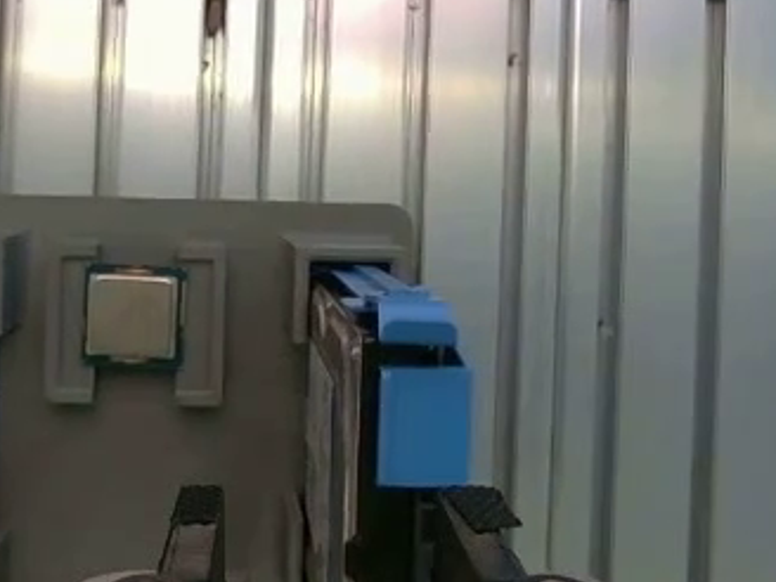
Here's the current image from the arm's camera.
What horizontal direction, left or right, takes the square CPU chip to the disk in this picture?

right

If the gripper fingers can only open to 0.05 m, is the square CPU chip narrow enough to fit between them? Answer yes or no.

yes

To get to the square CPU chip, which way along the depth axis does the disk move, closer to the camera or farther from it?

farther

